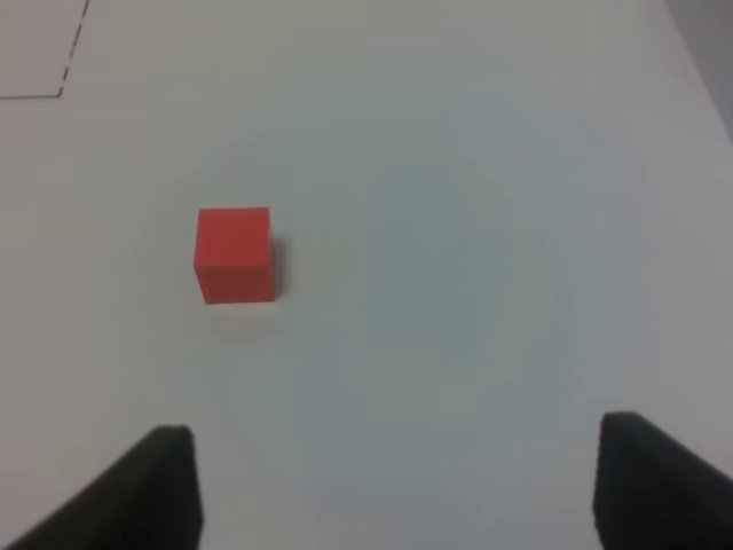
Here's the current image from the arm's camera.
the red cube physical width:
42 millimetres.
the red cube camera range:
380 millimetres.
